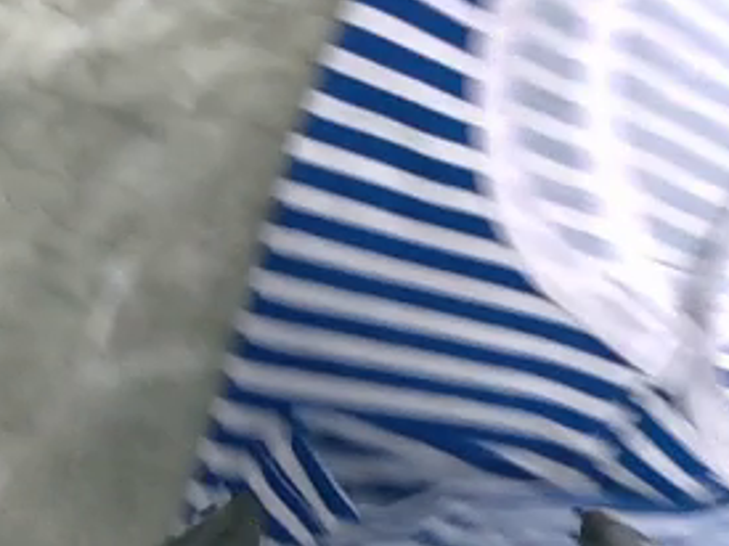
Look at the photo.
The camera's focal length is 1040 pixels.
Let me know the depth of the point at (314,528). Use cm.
roughly 23.7 centimetres
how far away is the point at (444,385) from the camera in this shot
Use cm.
roughly 24.6 centimetres
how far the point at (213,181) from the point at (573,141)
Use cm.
roughly 8.8 centimetres
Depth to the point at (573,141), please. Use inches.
roughly 9.9 inches
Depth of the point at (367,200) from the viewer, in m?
roughly 0.232 metres
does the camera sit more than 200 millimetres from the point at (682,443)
yes
